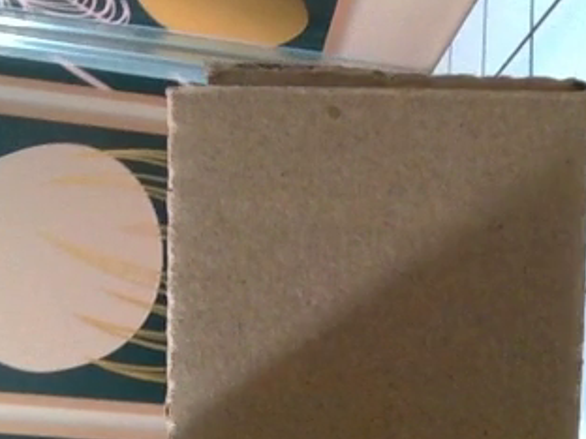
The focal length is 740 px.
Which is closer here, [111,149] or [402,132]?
[402,132]

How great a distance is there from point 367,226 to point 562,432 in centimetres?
2.8

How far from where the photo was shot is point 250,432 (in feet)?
0.238

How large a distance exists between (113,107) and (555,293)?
0.859 meters

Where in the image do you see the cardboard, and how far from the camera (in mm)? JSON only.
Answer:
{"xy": [380, 419], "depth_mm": 71}

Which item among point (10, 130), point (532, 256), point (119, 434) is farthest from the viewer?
point (10, 130)

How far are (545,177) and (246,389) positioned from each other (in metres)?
0.036

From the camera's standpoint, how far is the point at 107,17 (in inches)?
34.03

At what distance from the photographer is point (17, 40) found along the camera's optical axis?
0.883 metres

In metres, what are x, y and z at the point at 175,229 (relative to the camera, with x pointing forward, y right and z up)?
(0.074, -0.011, -0.001)

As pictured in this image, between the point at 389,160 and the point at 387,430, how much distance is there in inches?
1.04

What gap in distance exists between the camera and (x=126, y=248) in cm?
85.0

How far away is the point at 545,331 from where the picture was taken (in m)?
0.070

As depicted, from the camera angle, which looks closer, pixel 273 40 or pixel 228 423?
pixel 228 423

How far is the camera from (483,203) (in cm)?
7.1

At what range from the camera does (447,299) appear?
71 mm

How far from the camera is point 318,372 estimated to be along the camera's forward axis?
2.83 inches

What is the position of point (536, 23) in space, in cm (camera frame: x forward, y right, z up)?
(52.8, 17.1, 13.7)
